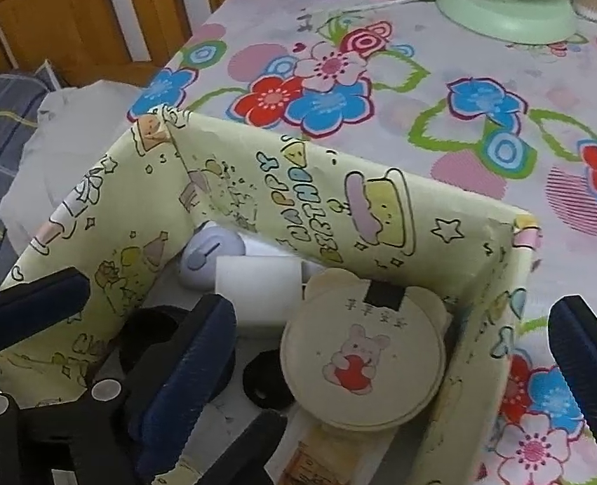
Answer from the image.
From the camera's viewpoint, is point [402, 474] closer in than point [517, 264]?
No
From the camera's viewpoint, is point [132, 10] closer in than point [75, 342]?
No
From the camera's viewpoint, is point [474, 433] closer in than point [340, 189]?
Yes
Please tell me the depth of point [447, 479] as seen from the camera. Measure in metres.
0.11
